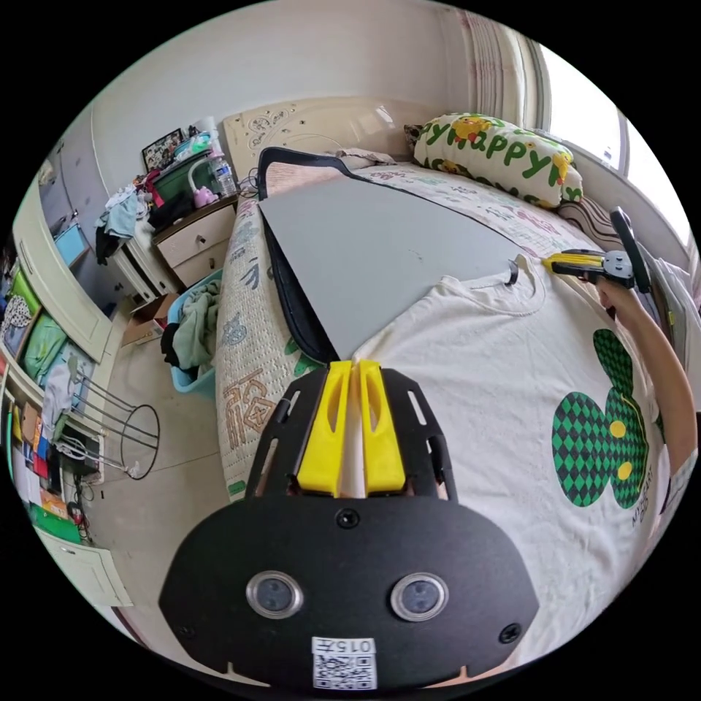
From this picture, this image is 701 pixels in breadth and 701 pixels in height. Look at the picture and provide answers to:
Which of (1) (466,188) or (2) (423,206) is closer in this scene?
(2) (423,206)

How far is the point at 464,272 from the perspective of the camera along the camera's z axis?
0.242 metres

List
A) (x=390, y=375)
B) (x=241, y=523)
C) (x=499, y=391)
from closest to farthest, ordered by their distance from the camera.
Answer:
(x=241, y=523)
(x=390, y=375)
(x=499, y=391)

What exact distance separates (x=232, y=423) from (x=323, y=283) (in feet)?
0.635

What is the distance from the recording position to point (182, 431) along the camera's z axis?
0.605 meters

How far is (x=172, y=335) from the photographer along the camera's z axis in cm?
47.1

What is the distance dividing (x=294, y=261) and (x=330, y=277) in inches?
3.38

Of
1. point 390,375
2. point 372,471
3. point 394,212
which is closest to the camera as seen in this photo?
point 372,471

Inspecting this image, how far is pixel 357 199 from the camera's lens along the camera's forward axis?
460mm

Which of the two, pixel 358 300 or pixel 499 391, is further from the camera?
pixel 358 300

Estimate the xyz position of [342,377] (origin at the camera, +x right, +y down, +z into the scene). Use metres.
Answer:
(-0.006, 0.010, 0.113)

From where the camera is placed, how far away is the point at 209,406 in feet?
2.140

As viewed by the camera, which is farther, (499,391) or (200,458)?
(200,458)

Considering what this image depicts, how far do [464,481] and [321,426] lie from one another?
0.108 m

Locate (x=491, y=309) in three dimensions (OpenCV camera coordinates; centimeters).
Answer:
(14.8, -5.3, 18.9)

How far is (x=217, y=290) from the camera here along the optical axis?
1.845ft

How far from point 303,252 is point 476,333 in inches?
10.99

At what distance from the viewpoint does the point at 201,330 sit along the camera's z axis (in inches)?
17.65

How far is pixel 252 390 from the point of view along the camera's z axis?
0.644ft

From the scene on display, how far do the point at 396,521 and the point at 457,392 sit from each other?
128 mm

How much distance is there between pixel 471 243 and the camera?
0.949 ft

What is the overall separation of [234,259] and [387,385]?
17.94 inches

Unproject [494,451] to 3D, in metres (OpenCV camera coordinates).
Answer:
(0.104, 0.068, 0.121)
